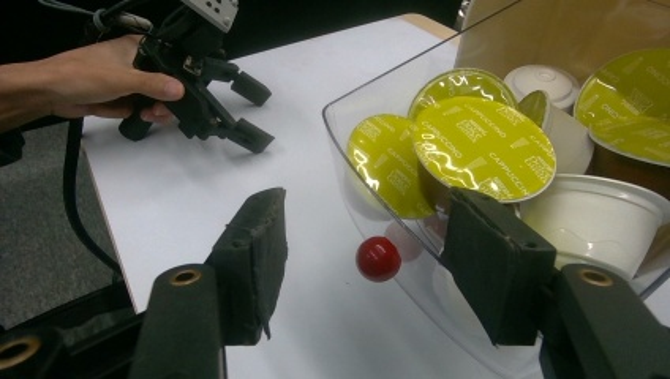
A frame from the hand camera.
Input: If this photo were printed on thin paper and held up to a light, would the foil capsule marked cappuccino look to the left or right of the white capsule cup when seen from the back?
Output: right
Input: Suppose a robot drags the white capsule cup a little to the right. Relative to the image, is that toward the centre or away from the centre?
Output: away from the centre
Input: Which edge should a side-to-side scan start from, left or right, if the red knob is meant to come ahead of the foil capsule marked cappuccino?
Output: left
